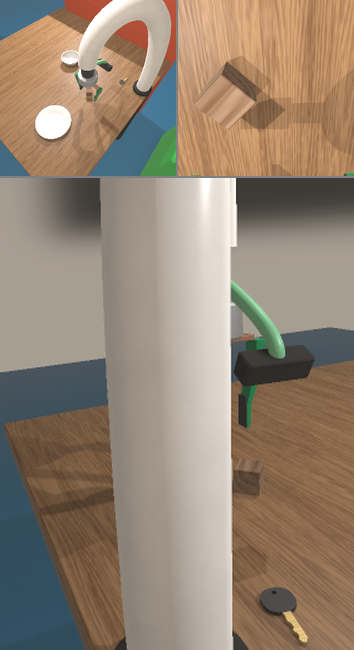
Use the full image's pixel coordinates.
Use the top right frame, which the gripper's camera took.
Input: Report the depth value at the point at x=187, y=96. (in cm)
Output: 15.9
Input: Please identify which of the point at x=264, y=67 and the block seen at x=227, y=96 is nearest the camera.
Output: block seen at x=227, y=96
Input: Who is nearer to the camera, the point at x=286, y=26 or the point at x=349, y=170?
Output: point at x=286, y=26
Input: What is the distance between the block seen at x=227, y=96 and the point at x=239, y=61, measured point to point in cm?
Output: 3.3
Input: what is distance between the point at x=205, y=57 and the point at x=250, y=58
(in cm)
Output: 3.3
